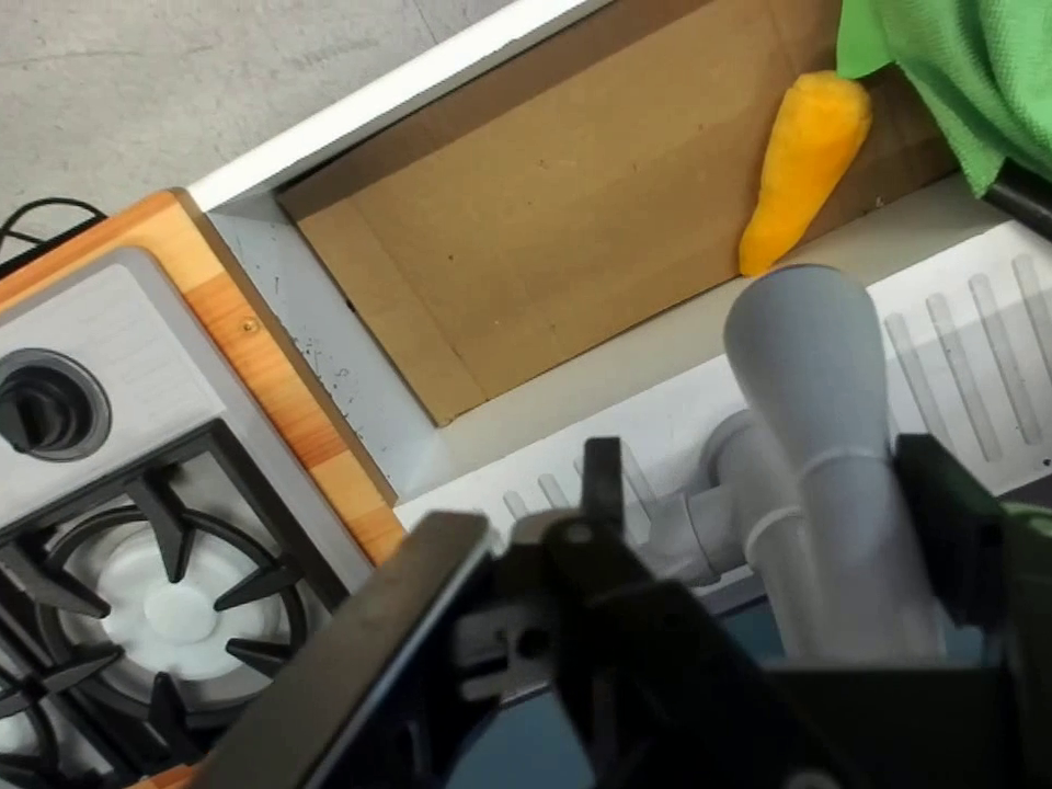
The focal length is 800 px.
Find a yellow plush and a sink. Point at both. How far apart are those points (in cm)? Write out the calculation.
Yellow plush: pixel (805, 164), depth ≈ 38.0 cm
Sink: pixel (542, 219), depth ≈ 41.0 cm
Offset across the image ≈ 12.9 cm
Depth offset = 41.0 - 38.0 = 3.0 cm
Distance = sqrt(offset across the image^2 + depth offset^2) = sqrt(12.9^2 + 3.0^2) = 13.2 cm
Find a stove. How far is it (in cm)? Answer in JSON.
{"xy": [170, 614], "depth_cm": 35.1}
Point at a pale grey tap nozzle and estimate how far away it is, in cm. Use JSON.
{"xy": [810, 361], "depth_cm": 17.7}
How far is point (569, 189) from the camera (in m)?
0.405
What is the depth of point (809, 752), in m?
0.072
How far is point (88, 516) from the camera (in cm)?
34.6
